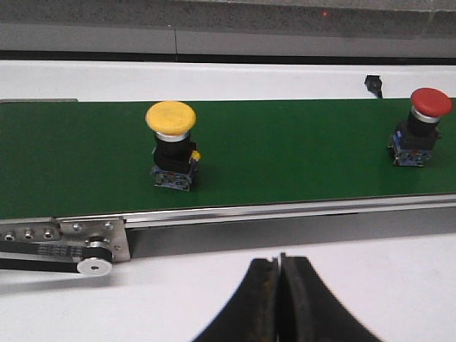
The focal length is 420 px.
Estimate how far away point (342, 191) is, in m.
0.398
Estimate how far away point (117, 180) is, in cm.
37.7
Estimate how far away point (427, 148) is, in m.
0.410
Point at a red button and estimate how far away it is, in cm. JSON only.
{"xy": [430, 101], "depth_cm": 39.3}
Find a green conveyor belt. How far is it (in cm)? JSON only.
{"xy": [75, 159], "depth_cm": 38.8}
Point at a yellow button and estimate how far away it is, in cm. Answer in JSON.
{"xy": [167, 117], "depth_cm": 33.4}
